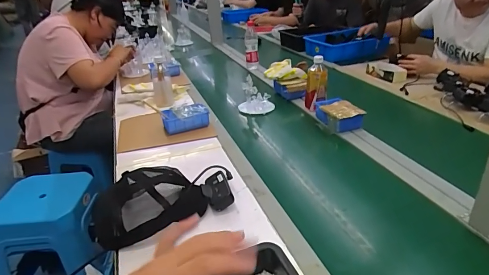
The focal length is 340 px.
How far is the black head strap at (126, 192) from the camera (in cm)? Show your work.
Edge pixels: (93, 231), (201, 187)
Physical size ≈ 24.2 cm
Size in the image = sqrt((201 - 93)^2 + (231 - 187)^2) = 117 px
Distance = focal length * physical size / size in the image = 340 * 24.2 / 117 = 70.3 cm
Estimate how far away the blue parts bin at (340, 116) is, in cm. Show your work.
Edge pixels: (316, 102), (360, 127)
Physical size ≈ 16.1 cm
Size in the image = sqrt((360 - 316)^2 + (127 - 102)^2) = 51 px
Distance = focal length * physical size / size in the image = 340 * 16.1 / 51 = 107.3 cm
